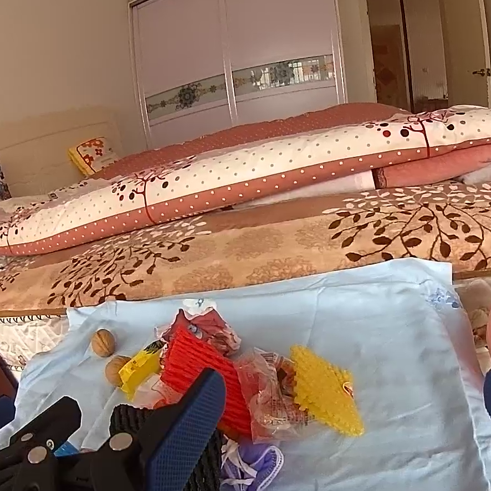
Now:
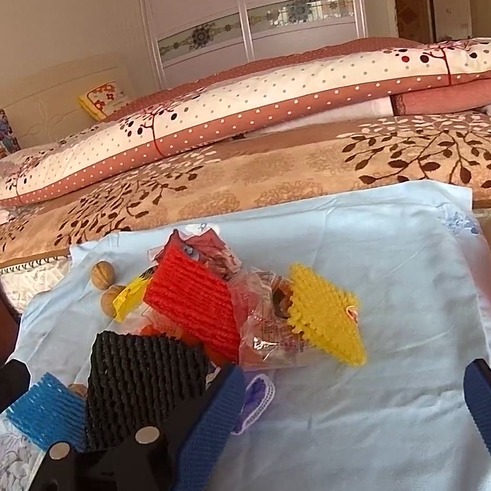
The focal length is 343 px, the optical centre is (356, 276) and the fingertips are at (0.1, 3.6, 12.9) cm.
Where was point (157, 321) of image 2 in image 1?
[168, 396]
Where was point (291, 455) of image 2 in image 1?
out of view
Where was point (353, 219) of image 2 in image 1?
[342, 298]
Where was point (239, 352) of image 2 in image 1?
[250, 427]
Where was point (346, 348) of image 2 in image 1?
[346, 421]
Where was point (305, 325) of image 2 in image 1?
[310, 403]
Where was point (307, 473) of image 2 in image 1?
out of view
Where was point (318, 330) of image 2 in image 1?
[322, 408]
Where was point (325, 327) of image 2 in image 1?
[327, 404]
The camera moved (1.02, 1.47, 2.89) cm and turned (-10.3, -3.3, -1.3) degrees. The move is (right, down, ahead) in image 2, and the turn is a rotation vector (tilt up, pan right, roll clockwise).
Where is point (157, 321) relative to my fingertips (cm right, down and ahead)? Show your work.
In image 1: (168, 396)
Lens distortion: noticeable, but triangulation still works here
Corrected for the turn = (168, 396) rotated by (10.3, 3.3, 1.3) degrees = (198, 324)
Disparity in x = 198 − 157 = 41 px
Pixels from centre = 198 − 356 = -158 px
Depth = (focal length × move right − pixels from centre × move ahead) / disparity = (343 × 1.02 − (-158) × 2.89) / 41 = (349.86 − (-456.62)) / 41 = 806.48 / 41 = 19.7 cm
Right of the camera ≈ -13.1 cm
Down from the camera ≈ 3.0 cm
Offset = (right, down, depth) − fingertips = (-13.1, 3.0, 19.7) − (0.1, 3.6, 12.9) = (-13.2, -0.6, 6.8) cm
Is that point where the fingertips would close? no
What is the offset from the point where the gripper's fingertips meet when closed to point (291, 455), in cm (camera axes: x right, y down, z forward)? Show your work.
In image 1: out of view, so can't triangulate
Estimated depth ≈ 17.2 cm
Right of the camera ≈ -3.7 cm
Down from the camera ≈ 10.1 cm
Offset = (right, down, depth) − fingertips = (-3.7, 10.1, 17.2) − (0.1, 3.6, 12.9) = (-3.8, 6.5, 4.3) cm
Is that point where the fingertips would close? no
